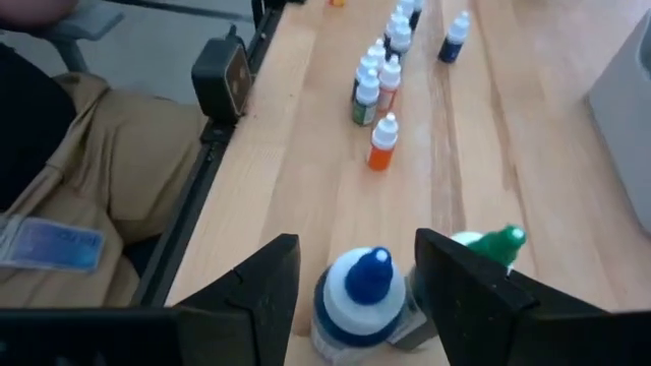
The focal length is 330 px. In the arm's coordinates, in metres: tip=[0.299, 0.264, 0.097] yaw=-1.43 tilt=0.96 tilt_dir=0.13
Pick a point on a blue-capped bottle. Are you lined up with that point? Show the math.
Blue-capped bottle: pixel (360, 291)
Where the gripper would land if lowered straight down: (356, 252)
Error right in the image ≈ 0.000 m
Error up in the image ≈ -0.016 m
Image right, in the arm's axes = (cos(yaw), sin(yaw)) = (cos(-1.43), sin(-1.43)) = (0.140, -0.990)
Image up, in the arm's axes = (-sin(yaw), cos(yaw)) = (0.990, 0.140)
Move = error right · image right + error up · image up = 0.000 · (0.140, -0.990) + (-0.016) · (0.990, 0.140) = (-0.016, -0.002) m
Target = tip + move = (0.299, 0.264) + (-0.016, -0.002) = (0.283, 0.262) m
Length of the move = √((-0.016)² + (-0.002)²) = 0.016 m
Lined up (within 0.02 m)? 0.016 < 0.02, so yes
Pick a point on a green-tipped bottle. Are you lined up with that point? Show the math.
Green-tipped bottle: pixel (498, 245)
Where the gripper would land if lowered straight down: (356, 252)
Error right in the image ≈ 0.042 m
Error up in the image ≈ -0.005 m (measured parallel to the ground, though from here the point appears above the landing spot)
Image right, in the arm's axes = (cos(yaw), sin(yaw)) = (cos(-1.43), sin(-1.43)) = (0.140, -0.990)
Image up, in the arm's axes = (-sin(yaw), cos(yaw)) = (0.990, 0.140)
Move = error right · image right + error up · image up = 0.042 · (0.140, -0.990) + (-0.005) · (0.990, 0.140) = (0.001, -0.042) m
Target = tip + move = (0.299, 0.264) + (0.001, -0.042) = (0.300, 0.222) m
Length of the move = √(0.001² + (-0.042)²) = 0.042 m
Lined up (within 0.02 m)? 0.042 ≥ 0.02, so no
